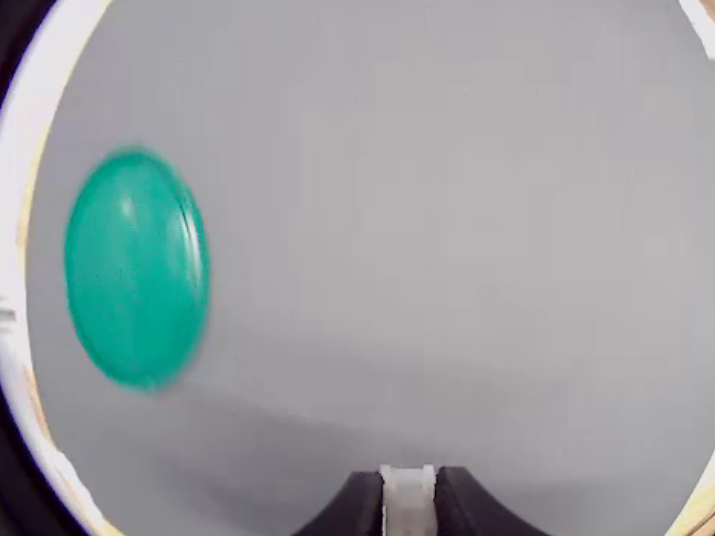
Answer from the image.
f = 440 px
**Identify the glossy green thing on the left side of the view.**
It is a smooth, shiny green oval object, though exactly what it is isn't clear.

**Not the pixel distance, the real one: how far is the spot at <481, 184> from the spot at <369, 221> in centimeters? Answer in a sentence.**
The straight-line distance between the spot at <481, 184> and the spot at <369, 221> is 3.5 centimetres.

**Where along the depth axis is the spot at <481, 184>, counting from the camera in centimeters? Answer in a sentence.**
Relative to the camera, the spot at <481, 184> sits at a depth of 12.4 centimetres.

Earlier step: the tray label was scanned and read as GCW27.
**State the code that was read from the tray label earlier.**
GCW27

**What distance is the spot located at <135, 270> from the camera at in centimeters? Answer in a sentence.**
The depth of the spot located at <135, 270> is 13.2 centimetres.

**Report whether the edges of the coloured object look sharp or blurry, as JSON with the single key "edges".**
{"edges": "blurry"}

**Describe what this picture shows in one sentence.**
A glossy green oval object sits at the left of a plain grey surface with a pale curved rim around it, and part of a gripper shows at the bottom edge.

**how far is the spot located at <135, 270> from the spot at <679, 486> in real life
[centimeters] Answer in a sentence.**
As the crow flies, the spot at <679, 486> to the spot located at <135, 270> is 25.8 centimetres.

